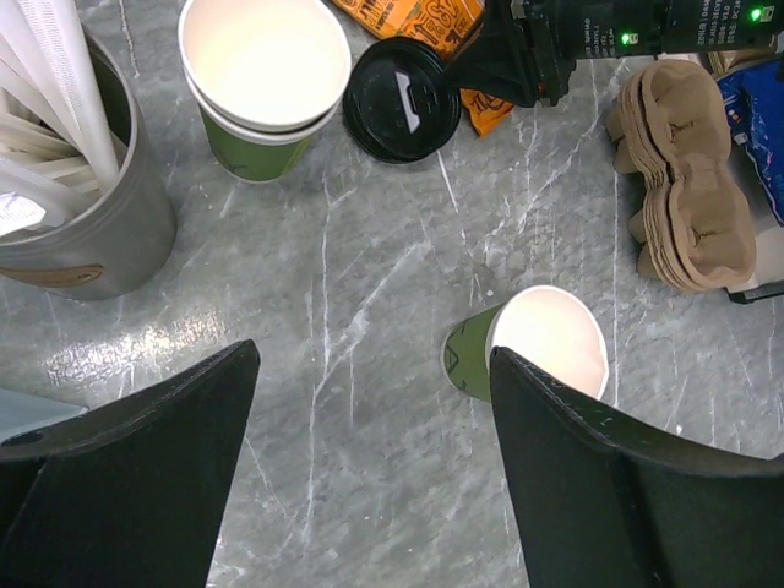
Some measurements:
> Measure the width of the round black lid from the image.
92 millimeters
